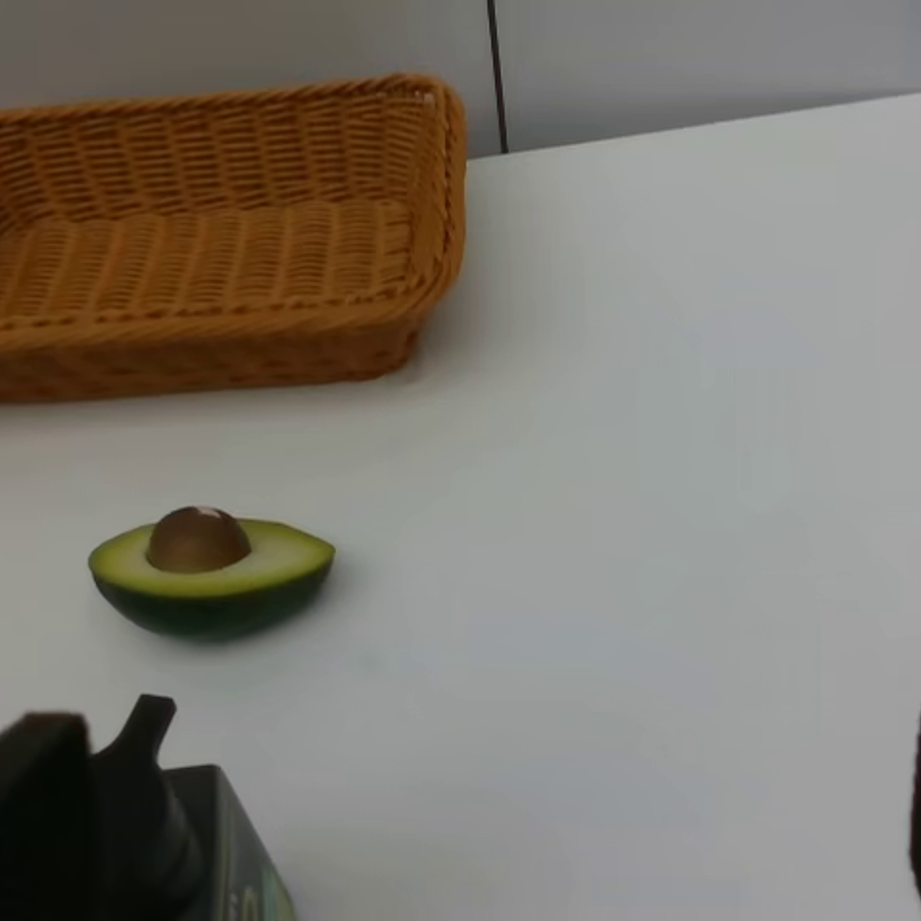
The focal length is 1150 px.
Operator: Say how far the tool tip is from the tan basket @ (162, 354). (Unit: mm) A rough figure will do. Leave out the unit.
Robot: 430
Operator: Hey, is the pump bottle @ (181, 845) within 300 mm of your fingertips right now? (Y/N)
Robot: Y
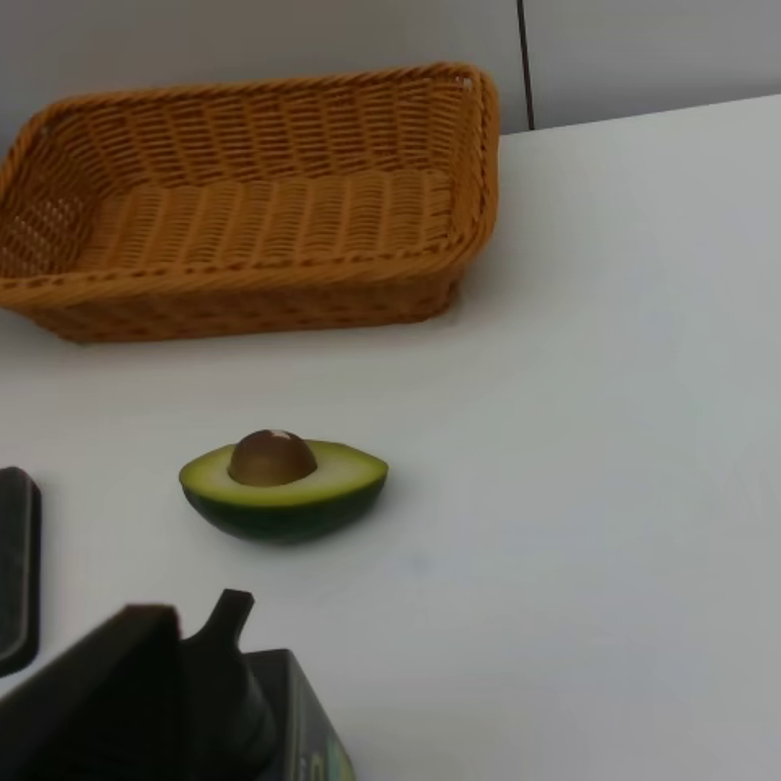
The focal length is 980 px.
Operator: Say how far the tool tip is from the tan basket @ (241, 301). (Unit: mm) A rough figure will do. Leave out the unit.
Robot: 431
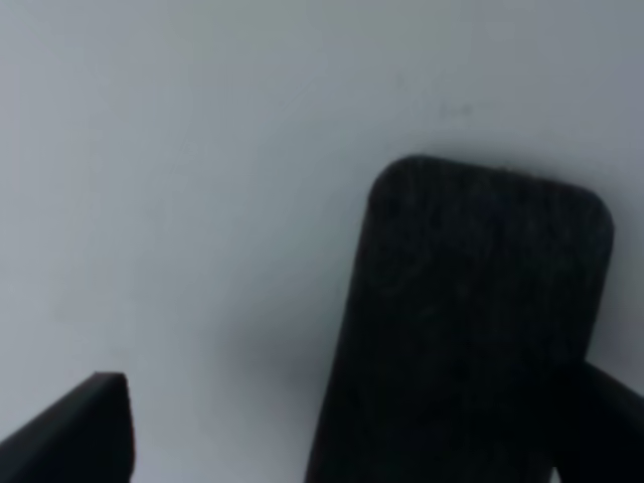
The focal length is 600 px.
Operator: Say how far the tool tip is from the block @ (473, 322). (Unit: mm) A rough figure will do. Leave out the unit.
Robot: 30
